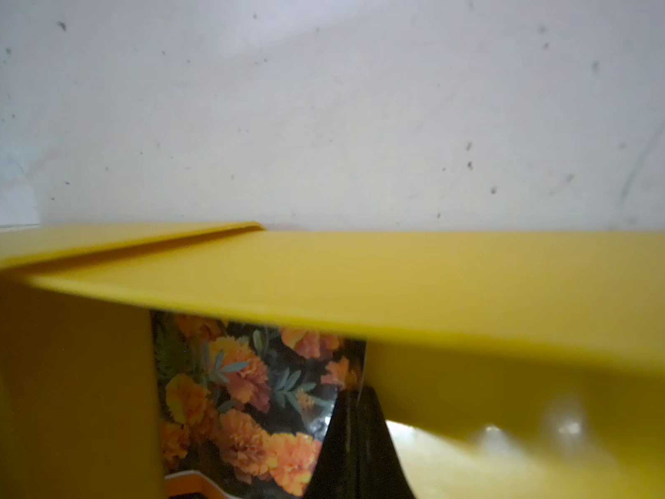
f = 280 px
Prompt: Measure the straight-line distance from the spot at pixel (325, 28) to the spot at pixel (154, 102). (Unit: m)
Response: 0.084

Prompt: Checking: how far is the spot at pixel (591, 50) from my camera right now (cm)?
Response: 5.8

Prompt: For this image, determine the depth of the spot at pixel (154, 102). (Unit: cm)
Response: 12.6

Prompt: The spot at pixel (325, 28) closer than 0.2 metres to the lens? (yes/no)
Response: yes

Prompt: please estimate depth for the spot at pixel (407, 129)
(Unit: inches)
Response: 3.1

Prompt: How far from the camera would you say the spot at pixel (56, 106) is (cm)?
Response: 16.1

